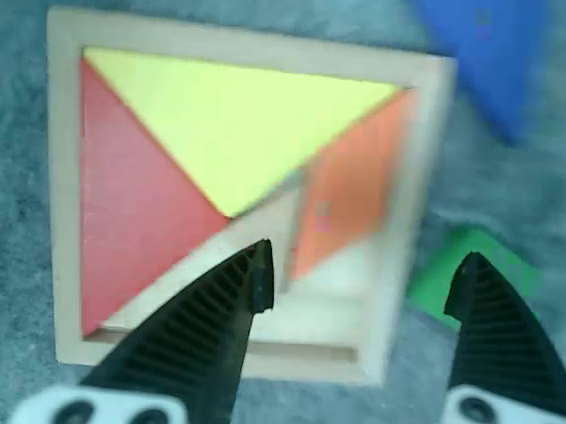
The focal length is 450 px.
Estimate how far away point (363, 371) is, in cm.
18.4
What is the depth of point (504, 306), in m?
0.10
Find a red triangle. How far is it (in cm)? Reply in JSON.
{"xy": [131, 204], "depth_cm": 16.2}
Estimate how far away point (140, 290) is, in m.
0.17
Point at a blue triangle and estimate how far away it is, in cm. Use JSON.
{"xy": [490, 35], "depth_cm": 15.2}
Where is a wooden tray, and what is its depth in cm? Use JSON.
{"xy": [66, 195], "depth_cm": 16.2}
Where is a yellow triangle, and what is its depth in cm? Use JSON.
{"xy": [245, 124], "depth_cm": 15.8}
